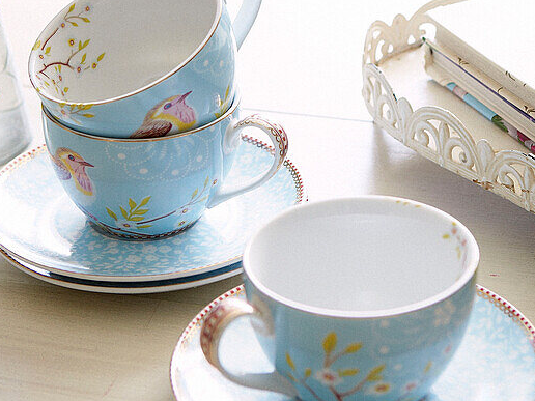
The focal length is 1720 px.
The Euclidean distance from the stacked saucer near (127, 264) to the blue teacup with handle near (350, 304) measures 13 cm.
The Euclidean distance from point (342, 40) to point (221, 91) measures 27 cm.
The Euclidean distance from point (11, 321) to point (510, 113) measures 30 cm.
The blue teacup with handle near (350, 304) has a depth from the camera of 82 cm.
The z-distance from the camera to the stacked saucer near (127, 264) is 89 cm.
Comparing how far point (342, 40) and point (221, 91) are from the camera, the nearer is point (221, 91).
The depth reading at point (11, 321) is 87 cm.
